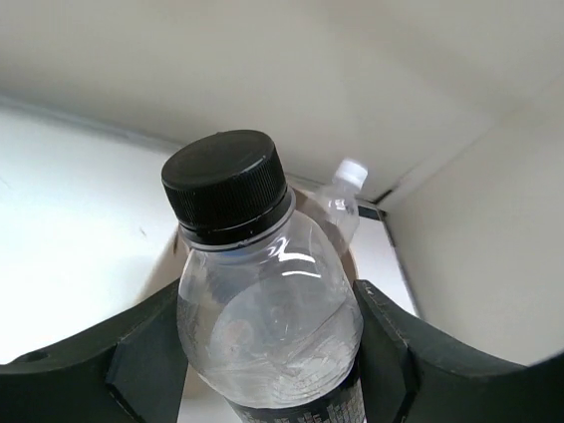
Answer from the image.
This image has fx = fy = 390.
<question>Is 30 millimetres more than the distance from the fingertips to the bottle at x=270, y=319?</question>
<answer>No</answer>
